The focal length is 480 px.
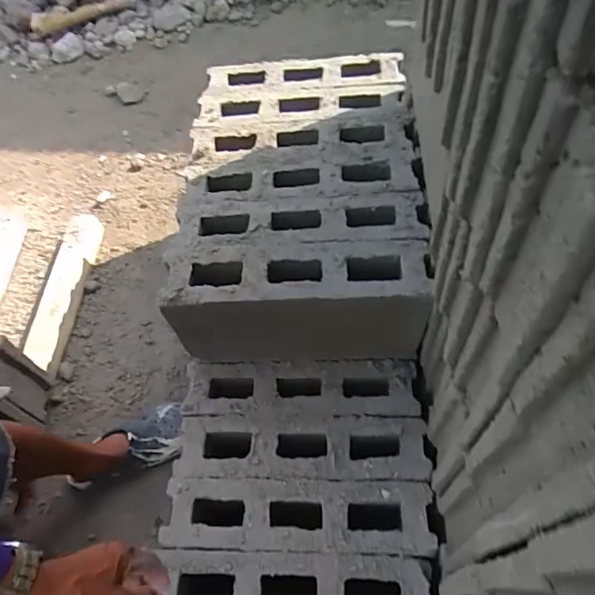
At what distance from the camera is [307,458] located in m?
0.752

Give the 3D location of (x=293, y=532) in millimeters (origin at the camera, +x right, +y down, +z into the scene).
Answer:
(-5, 341, 695)

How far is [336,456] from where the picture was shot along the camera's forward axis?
74.9cm

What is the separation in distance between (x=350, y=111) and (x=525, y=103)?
0.688 metres

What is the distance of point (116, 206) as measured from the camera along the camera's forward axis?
1416 millimetres

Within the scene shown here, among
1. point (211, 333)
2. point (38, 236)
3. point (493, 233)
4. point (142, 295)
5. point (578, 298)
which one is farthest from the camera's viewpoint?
point (38, 236)

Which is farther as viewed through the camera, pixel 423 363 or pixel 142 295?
pixel 142 295

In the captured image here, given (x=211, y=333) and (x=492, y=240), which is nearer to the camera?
(x=492, y=240)

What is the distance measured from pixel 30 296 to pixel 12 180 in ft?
1.737

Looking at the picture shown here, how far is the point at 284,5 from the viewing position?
80.73 inches

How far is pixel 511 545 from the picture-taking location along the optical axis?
0.366 metres

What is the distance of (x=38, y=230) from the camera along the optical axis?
1.390 m

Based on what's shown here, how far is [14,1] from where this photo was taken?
6.827 ft

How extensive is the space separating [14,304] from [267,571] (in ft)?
3.189

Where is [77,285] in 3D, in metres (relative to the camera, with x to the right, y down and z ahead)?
(-0.555, -0.031, 1.207)

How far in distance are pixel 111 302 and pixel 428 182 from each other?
2.754 feet

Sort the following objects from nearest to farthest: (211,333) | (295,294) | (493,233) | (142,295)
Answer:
(493,233) → (295,294) → (211,333) → (142,295)

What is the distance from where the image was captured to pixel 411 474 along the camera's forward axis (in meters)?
0.727

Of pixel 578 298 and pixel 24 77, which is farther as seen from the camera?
pixel 24 77

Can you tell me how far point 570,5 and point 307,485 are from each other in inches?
26.40

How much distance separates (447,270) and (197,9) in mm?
1963

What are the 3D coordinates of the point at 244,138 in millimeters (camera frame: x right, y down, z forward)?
(-98, -295, 888)

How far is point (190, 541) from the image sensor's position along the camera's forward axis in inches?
27.57
